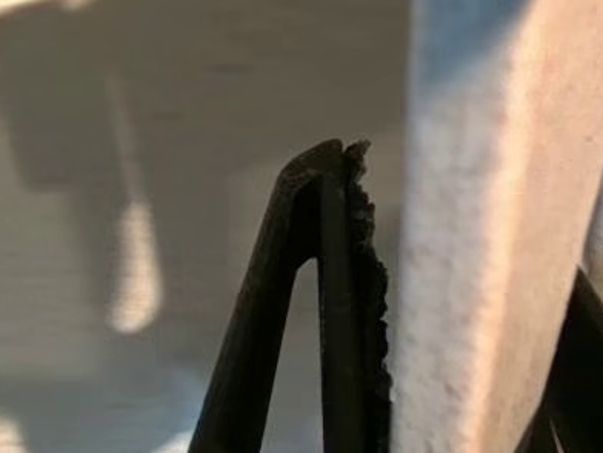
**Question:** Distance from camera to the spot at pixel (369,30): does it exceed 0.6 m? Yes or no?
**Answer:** No

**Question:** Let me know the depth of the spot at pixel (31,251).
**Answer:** About 0.240 m

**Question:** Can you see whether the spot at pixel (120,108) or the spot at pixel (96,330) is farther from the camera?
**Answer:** The spot at pixel (96,330)

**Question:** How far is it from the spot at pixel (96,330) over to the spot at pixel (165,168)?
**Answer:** About 0.051 m

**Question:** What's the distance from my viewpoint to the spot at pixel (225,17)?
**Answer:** About 0.230 m

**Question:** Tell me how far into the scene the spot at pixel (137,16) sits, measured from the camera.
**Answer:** About 0.218 m

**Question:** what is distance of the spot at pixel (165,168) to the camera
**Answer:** About 0.246 m

